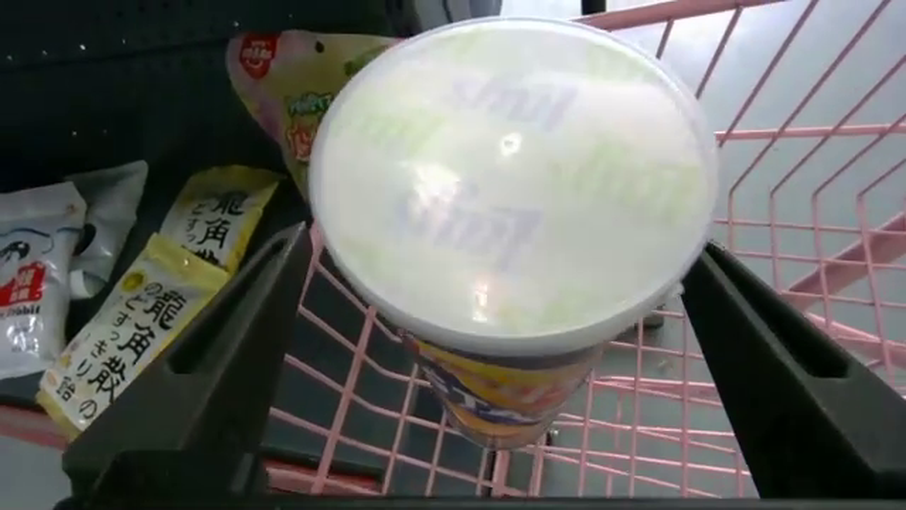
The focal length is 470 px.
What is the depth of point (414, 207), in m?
0.074
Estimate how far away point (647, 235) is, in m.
0.070
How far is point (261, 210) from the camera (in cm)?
49.3
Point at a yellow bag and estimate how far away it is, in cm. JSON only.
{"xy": [171, 282], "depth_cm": 46.8}
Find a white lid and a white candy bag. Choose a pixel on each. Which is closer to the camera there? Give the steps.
White lid: pixel (514, 170), depth: about 7.5 cm
White candy bag: pixel (43, 211), depth: about 52.6 cm
Compare the depths: 7.5 < 52.6
Answer: white lid
